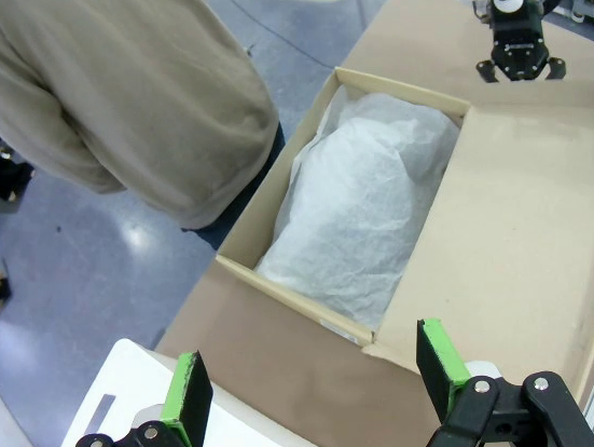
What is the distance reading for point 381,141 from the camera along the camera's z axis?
48.3 cm

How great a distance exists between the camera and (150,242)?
5.954ft

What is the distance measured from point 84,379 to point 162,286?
63.7 cm

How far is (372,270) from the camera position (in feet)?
1.517

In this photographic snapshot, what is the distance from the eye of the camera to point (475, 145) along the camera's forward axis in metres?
0.456

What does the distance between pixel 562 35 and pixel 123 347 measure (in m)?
0.975

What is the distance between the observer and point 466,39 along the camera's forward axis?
26.64 inches

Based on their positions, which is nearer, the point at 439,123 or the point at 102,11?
the point at 102,11

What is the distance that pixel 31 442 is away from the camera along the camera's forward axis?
59.69 inches

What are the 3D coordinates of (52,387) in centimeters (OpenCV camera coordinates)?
(-125.8, 85.5, 162.9)

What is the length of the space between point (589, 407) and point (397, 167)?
0.438 m

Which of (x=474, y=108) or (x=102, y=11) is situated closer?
(x=102, y=11)

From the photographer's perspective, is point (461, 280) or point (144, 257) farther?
point (144, 257)

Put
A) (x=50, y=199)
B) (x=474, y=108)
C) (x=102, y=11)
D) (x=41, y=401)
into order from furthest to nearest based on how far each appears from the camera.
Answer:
(x=50, y=199) → (x=41, y=401) → (x=474, y=108) → (x=102, y=11)

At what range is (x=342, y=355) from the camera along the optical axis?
506 millimetres

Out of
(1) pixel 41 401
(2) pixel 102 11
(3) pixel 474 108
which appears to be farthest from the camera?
(1) pixel 41 401

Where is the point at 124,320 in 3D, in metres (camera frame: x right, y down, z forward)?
(-0.809, 0.458, 1.689)

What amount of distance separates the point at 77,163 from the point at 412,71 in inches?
23.13

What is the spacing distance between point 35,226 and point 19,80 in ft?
7.304

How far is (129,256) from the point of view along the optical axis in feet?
5.965

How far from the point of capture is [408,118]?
1.649ft

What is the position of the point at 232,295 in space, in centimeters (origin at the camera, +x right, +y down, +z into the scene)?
(-9.6, 10.8, 57.5)

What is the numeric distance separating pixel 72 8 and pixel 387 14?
0.637 metres
